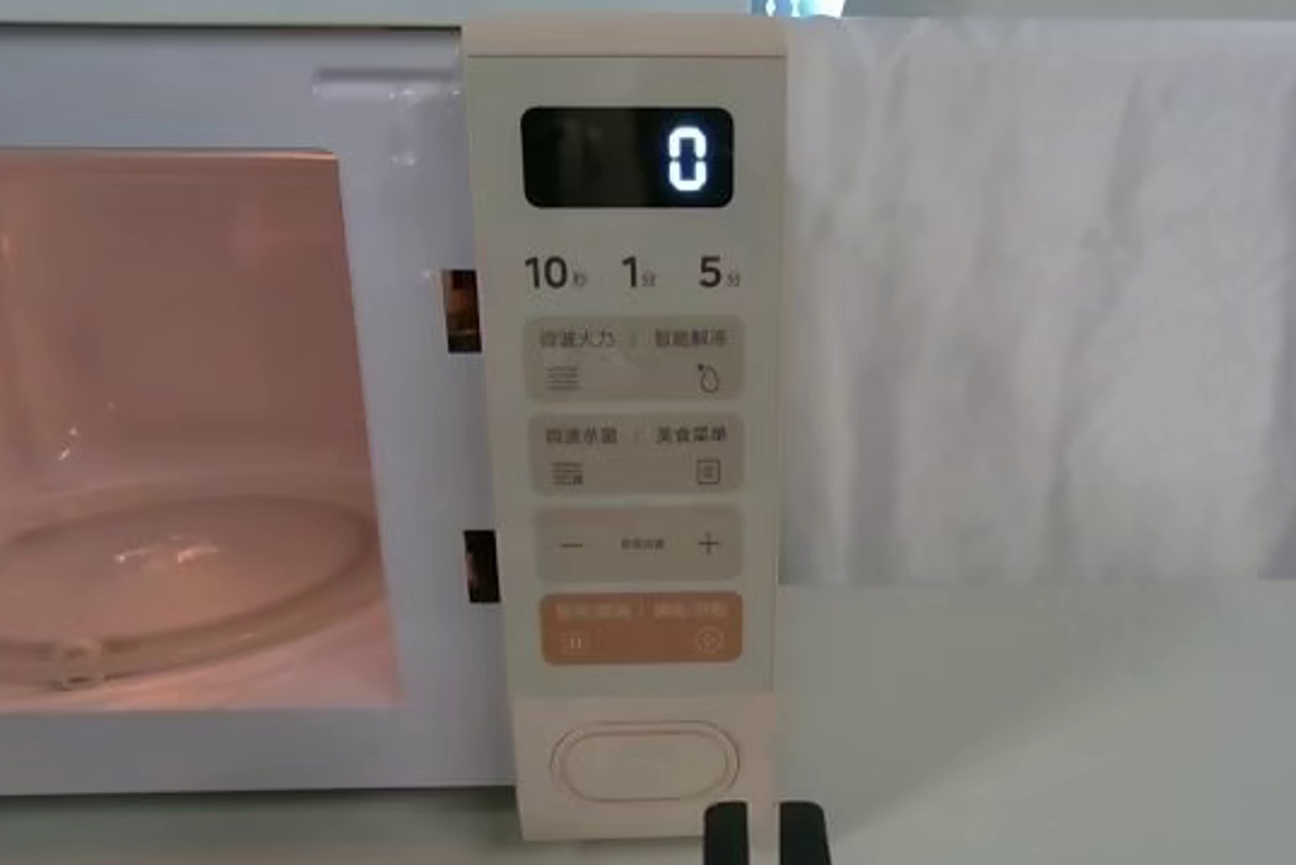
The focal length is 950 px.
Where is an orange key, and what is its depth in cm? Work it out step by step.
Pixel: (644, 627)
Opposite edges: (540, 627), (740, 627)
Size in the image = 740 - 540 = 200 px
Actual size: about 5.8 cm
Depth = focal length * actual size / size in the image = 950 * 5.8 / 200 = 27.6 cm
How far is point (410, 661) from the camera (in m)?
0.282
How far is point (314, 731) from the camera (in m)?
0.287
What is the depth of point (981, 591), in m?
0.517
